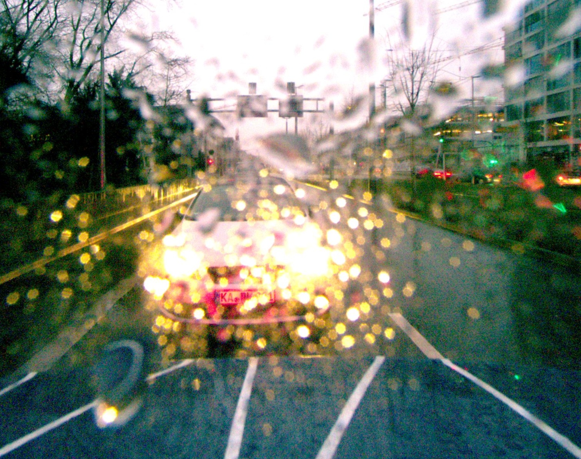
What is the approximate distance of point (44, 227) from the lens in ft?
25.2

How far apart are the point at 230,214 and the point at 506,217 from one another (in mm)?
8784

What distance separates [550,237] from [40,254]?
33.8 feet

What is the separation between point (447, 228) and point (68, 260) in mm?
8253

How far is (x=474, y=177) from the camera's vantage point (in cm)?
3050

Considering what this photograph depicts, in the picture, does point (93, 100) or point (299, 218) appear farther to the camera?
point (93, 100)

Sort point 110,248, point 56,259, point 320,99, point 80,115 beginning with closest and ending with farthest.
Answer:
1. point 56,259
2. point 110,248
3. point 80,115
4. point 320,99

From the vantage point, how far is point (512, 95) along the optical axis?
193 ft

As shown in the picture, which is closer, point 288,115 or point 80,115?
point 80,115

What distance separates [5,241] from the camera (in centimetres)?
644

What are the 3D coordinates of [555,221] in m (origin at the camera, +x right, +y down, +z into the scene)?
(6.81, -0.30, 10.45)

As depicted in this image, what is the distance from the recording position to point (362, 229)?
393 inches

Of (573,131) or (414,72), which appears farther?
(573,131)

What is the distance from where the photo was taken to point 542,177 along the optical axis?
26.9m

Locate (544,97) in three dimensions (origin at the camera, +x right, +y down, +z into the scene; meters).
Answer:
(34.97, -18.54, 52.86)

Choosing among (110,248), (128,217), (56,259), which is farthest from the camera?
(128,217)

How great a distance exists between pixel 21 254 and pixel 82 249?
1.08 meters

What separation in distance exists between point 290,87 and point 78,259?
24007mm

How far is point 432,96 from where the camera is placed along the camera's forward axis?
537 inches

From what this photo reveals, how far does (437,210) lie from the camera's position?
12.8m

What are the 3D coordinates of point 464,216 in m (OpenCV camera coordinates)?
(5.02, -0.47, 11.49)

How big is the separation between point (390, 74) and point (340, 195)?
7619 mm

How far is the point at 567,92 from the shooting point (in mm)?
48989
